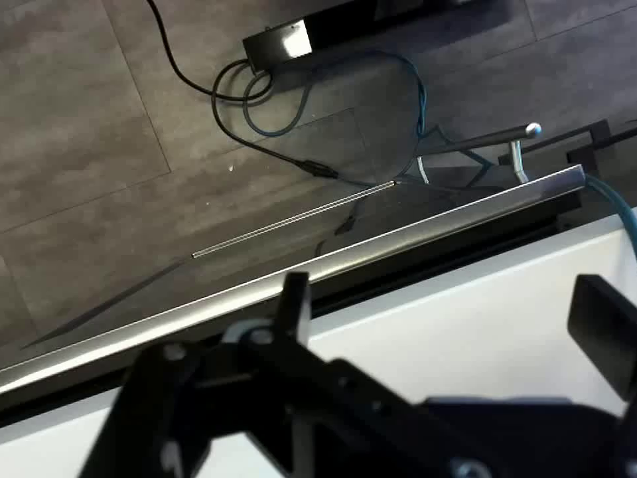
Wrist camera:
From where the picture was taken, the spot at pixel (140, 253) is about 132 centimeters away.
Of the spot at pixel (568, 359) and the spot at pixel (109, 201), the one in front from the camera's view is the spot at pixel (568, 359).
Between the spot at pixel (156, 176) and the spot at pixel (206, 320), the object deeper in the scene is the spot at pixel (156, 176).
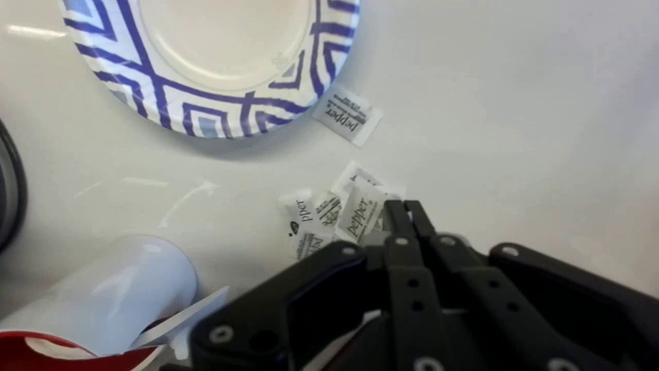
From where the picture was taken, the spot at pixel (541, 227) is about 27 centimeters away.
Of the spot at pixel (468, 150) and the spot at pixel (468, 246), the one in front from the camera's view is the spot at pixel (468, 246).
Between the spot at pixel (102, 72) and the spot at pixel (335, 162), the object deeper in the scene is the spot at pixel (335, 162).
